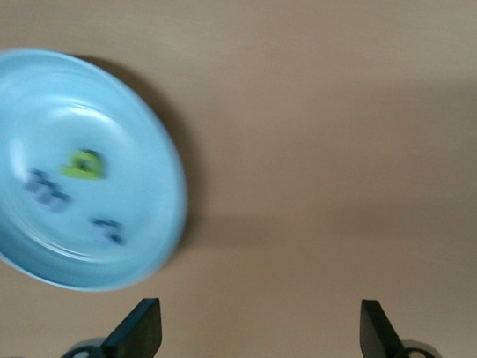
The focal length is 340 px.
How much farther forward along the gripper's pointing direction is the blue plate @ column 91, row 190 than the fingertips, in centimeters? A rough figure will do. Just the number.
13

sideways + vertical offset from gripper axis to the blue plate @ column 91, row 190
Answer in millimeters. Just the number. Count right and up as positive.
[-154, 50]

